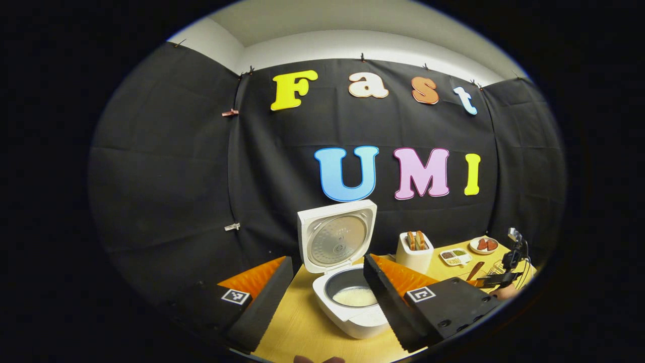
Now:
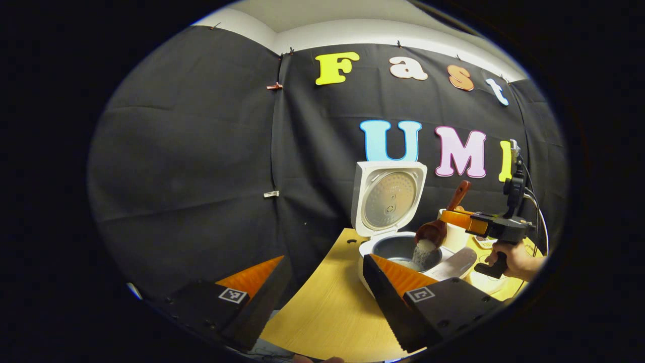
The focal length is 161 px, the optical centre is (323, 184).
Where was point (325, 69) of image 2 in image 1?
[281, 92]
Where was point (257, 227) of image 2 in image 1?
[223, 259]
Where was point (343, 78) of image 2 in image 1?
[299, 102]
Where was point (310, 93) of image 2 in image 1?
[265, 120]
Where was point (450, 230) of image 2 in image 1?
[408, 256]
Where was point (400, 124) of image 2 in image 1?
[356, 150]
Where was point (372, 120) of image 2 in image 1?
[327, 148]
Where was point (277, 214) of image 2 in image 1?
[241, 245]
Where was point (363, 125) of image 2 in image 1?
[317, 154]
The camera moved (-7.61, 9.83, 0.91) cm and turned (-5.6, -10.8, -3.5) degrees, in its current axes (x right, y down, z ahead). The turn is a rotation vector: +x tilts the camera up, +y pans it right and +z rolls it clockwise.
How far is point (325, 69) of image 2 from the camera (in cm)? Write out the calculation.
Match in image 1: (281, 92)
Lens distortion: too large to triangulate
Depth by eye ≈ 76.7 cm
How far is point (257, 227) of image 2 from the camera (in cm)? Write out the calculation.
Match in image 1: (223, 259)
Lens distortion: too large to triangulate
Depth by eye ≈ 78.9 cm
